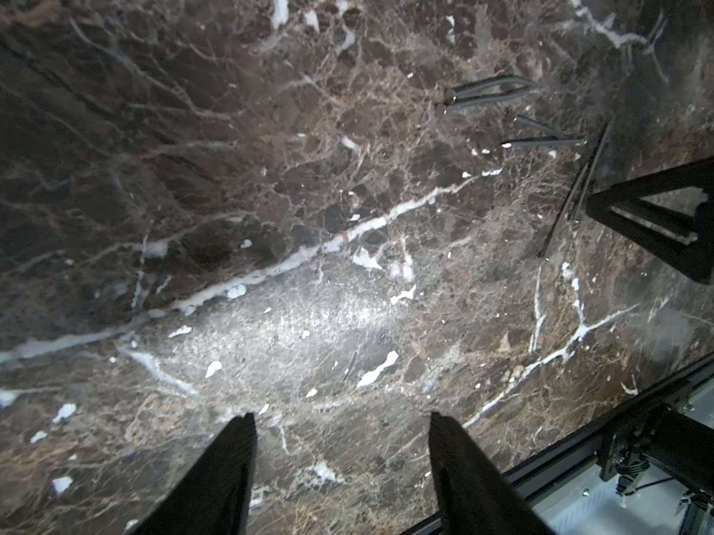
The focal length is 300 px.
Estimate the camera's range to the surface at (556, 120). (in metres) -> Approx. 0.207 metres
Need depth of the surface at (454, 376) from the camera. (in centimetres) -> Approx. 22.0 centimetres
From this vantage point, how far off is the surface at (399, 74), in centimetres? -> Approx. 14.7 centimetres
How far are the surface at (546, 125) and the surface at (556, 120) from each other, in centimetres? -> Approx. 1.1 centimetres
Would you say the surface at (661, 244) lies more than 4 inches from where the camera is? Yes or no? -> Yes
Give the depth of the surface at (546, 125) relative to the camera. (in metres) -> Approx. 0.203 metres
